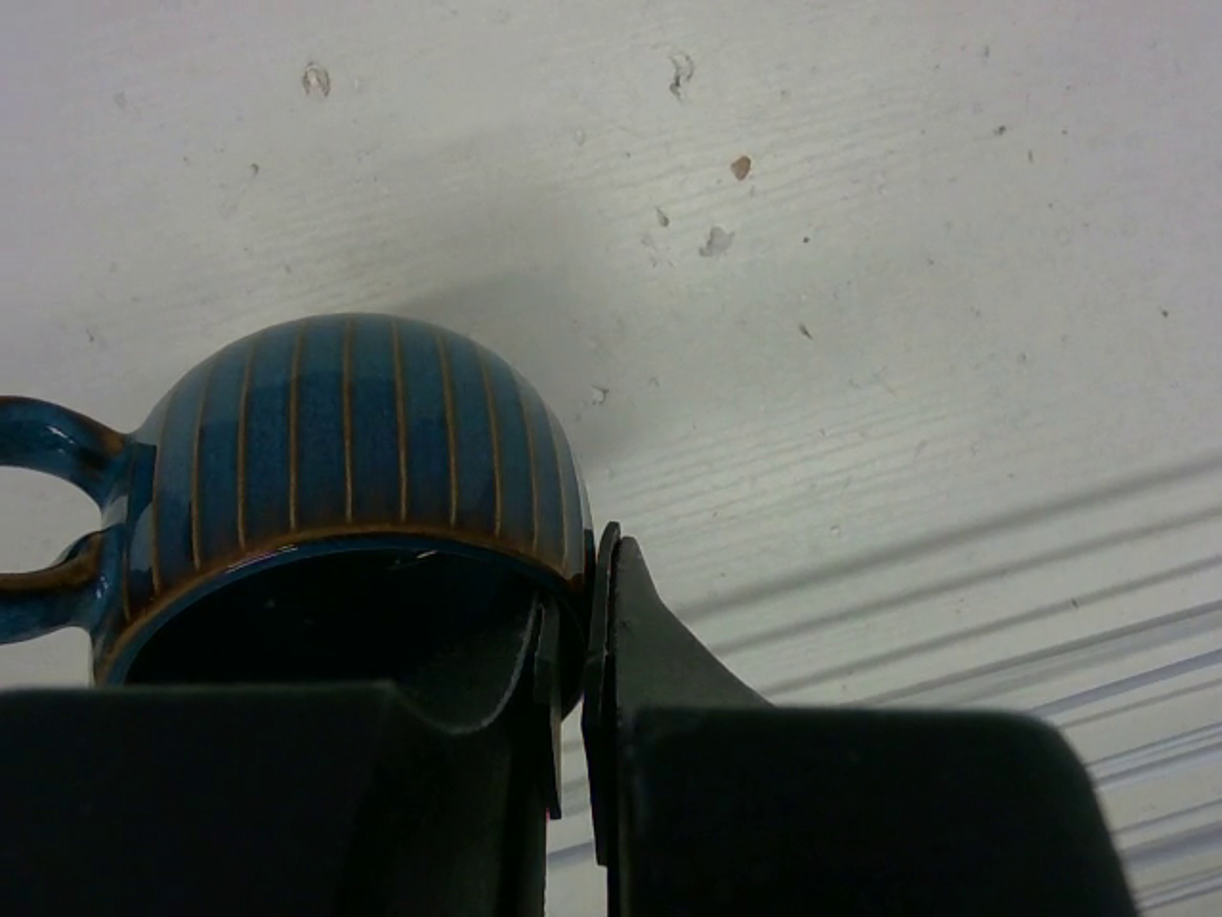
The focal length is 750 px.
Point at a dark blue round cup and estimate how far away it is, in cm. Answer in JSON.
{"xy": [371, 440], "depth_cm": 10.8}
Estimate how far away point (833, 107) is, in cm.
18.7
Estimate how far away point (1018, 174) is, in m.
0.196
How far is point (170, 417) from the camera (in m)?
0.115
